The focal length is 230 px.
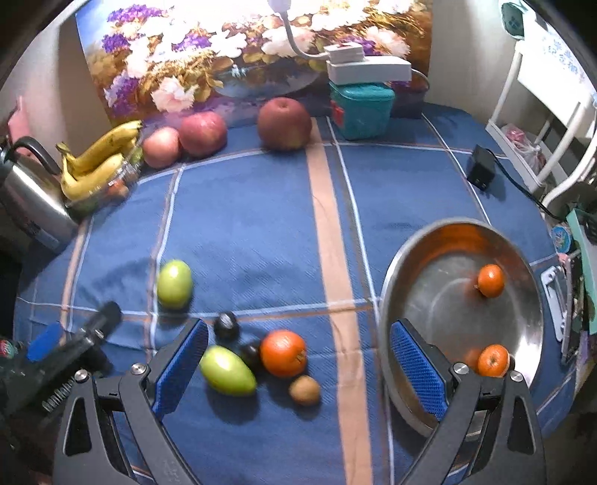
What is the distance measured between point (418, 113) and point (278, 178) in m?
0.305

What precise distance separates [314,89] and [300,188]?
192mm

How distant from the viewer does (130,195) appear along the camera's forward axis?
0.302 metres

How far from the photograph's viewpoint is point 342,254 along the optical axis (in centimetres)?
22.9

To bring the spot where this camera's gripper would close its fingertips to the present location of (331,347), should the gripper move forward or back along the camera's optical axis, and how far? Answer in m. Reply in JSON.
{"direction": "forward", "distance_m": 0.065}

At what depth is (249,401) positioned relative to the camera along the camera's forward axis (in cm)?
17.8

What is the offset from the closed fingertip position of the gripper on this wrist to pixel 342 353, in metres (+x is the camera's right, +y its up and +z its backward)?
(0.040, -0.051, -0.062)

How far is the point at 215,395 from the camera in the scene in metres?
0.181

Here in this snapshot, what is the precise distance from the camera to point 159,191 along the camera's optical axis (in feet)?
0.968

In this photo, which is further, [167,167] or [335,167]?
[167,167]

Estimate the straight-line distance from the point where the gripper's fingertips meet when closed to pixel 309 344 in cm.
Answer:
8.1

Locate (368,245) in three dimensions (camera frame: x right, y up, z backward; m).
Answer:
(0.074, 0.011, -0.231)

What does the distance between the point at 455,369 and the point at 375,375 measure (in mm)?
134

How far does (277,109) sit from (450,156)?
0.280 metres

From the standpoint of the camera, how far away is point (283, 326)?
0.206 m

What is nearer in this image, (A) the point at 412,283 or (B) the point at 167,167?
(A) the point at 412,283

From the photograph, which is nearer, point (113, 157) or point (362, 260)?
point (362, 260)

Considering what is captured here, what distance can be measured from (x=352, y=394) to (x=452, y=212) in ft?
0.803

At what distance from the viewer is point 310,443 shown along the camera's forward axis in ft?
0.516

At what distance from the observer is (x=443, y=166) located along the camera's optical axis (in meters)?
0.277

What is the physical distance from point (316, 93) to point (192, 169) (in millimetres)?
232

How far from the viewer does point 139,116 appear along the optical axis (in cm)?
28.3

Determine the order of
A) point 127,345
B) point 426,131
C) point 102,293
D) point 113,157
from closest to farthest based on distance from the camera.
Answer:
point 127,345
point 102,293
point 113,157
point 426,131

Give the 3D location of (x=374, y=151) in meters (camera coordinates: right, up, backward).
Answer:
(0.111, 0.151, -0.292)

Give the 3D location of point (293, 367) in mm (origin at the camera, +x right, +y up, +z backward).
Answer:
(-3, -88, -167)

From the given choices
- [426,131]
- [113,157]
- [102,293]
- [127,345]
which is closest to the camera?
[127,345]

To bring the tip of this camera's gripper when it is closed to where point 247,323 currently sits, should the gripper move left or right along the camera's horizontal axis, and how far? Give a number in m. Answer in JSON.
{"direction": "left", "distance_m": 0.049}
